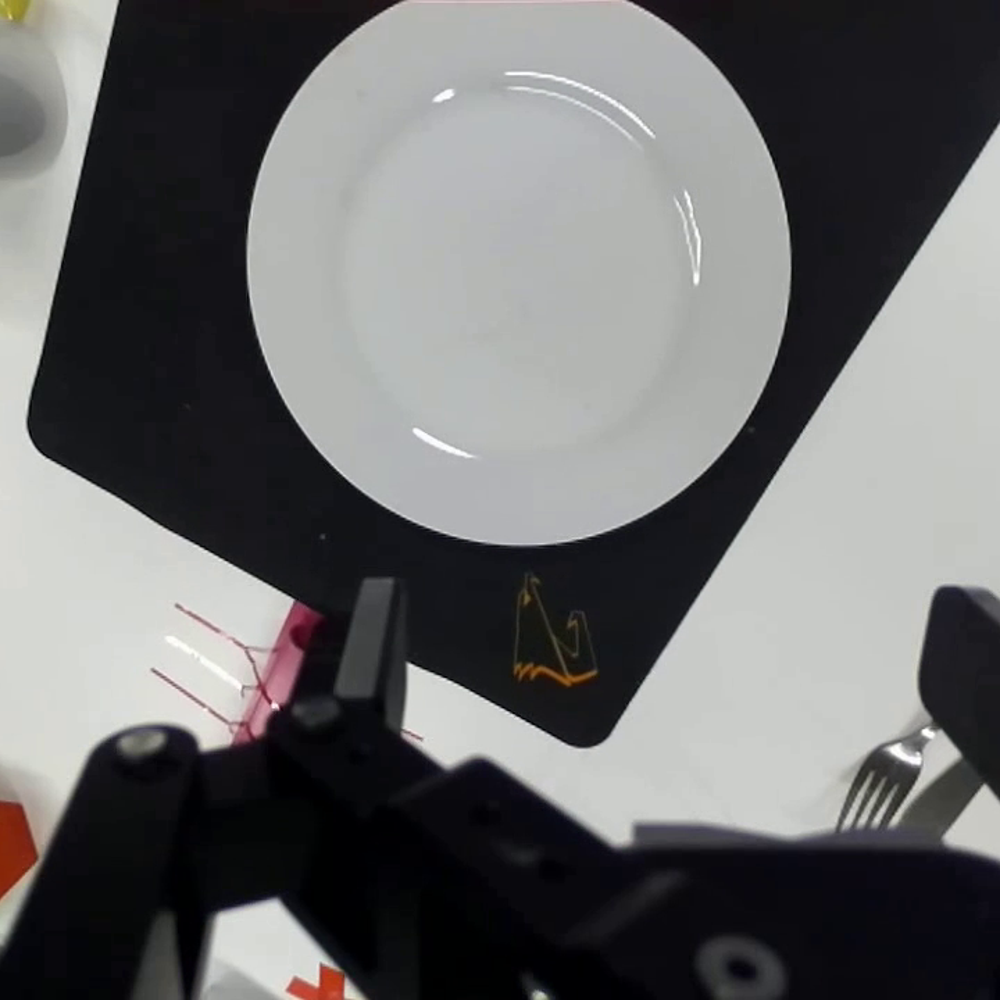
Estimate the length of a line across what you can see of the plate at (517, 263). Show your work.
Real span ≈ 24.1 cm
Edge pixels: (247, 272), (789, 272)
Span in pixels = 789 - 247 = 542 px
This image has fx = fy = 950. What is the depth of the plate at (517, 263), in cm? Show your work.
Depth = focal length × real span / span in pixels = 950 × 24.1 / 542 = 42.2 cm
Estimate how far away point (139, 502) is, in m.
0.54
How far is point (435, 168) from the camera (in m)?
0.42
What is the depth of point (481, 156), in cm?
41.3
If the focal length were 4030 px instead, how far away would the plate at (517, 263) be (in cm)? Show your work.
Depth = focal length × real span / span in pixels = 4030 × 24.1 / 542 = 179.2 cm
